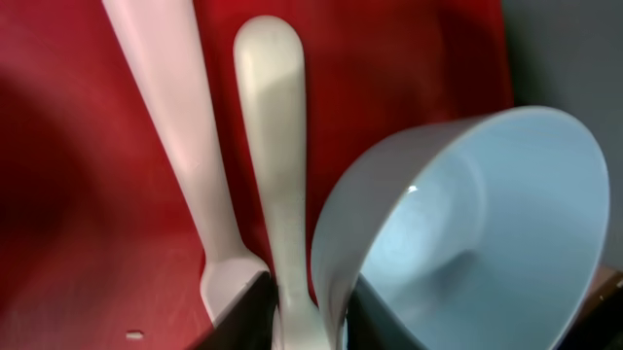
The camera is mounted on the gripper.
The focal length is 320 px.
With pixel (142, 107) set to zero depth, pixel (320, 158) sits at 25 millimeters.
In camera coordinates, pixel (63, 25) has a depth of 79 millimeters.
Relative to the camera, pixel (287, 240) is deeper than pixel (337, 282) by 22 millimeters.
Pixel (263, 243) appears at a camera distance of 116 millimeters.
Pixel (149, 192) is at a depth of 98 millimeters.
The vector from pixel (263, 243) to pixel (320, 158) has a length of 37 millimeters.
